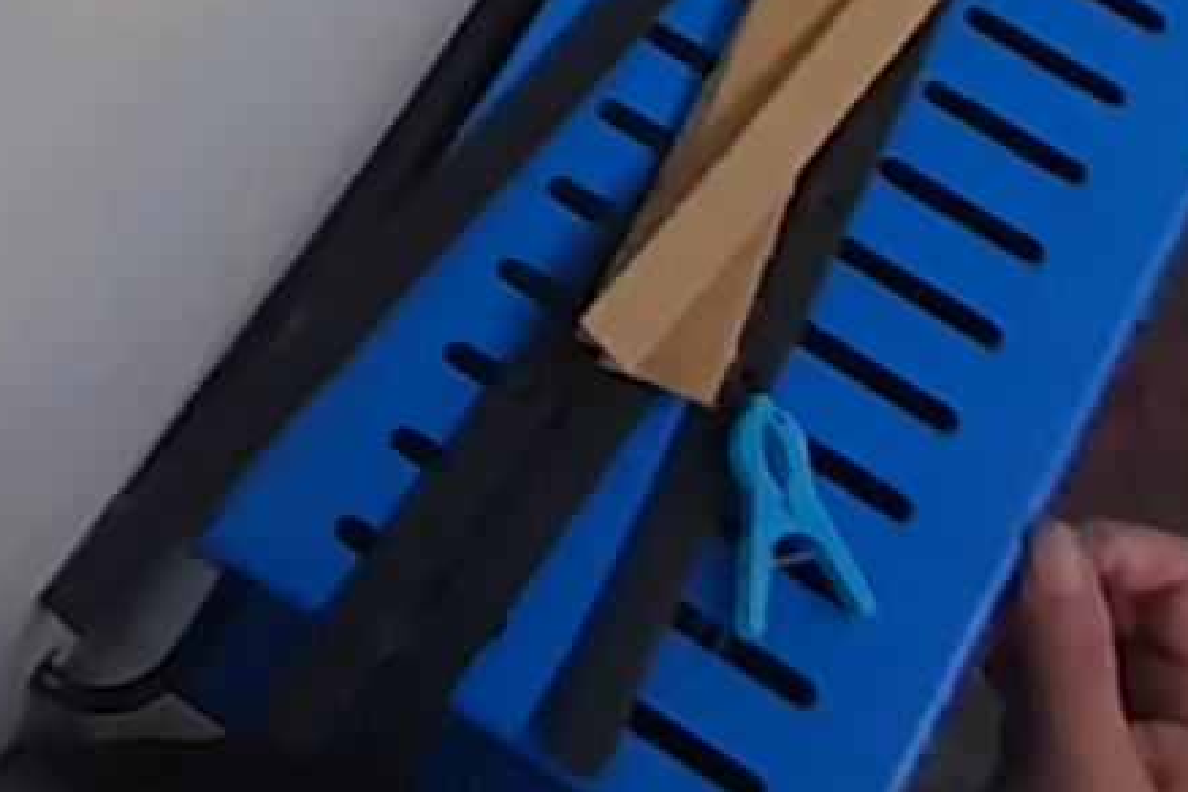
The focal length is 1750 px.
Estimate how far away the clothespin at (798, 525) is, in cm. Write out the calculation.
Edges: (751, 397), (871, 615)
Actual size ~ 5.9 cm
Size in the image = sqrt((871 - 751)**2 + (615 - 397)**2) = 249 px
Depth = focal length * actual size / size in the image = 1750 * 5.9 / 249 = 41.5 cm
